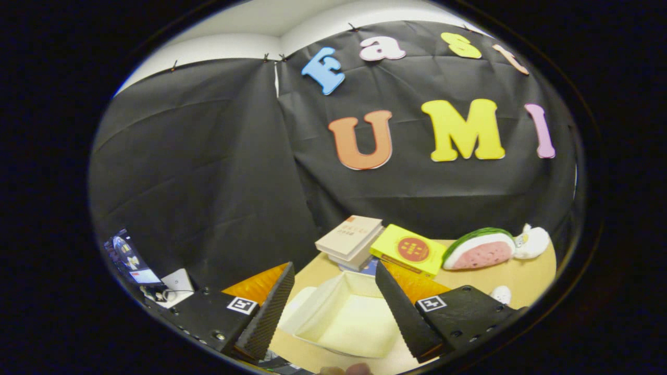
In the depth comparison of the yellow book at [409, 250] and point [342, 158], the closer one is the yellow book at [409, 250].
The distance between the lens and point [323, 101] is 86.4 centimetres.
The distance between the lens and point [360, 123] is 80.0 centimetres.
